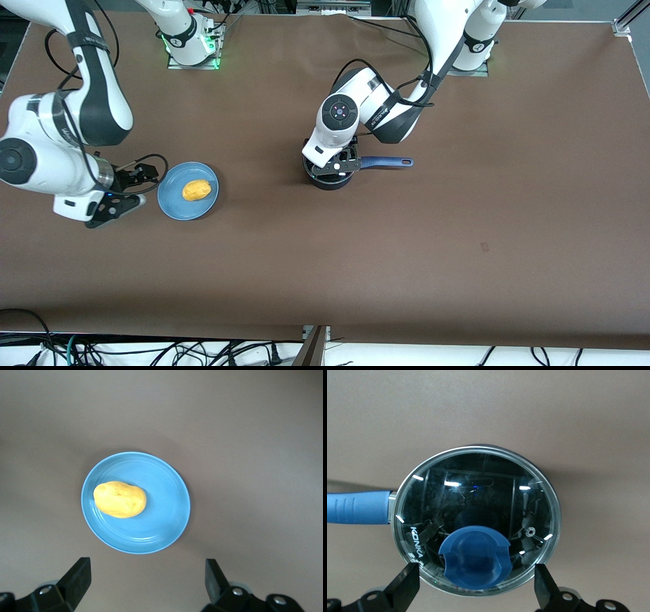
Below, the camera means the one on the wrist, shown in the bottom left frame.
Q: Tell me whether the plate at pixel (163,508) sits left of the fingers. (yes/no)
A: no
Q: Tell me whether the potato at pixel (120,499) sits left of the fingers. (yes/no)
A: yes
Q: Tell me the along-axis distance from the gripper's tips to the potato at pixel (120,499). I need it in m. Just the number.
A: 0.160
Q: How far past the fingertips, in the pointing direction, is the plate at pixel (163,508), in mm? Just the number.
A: 203
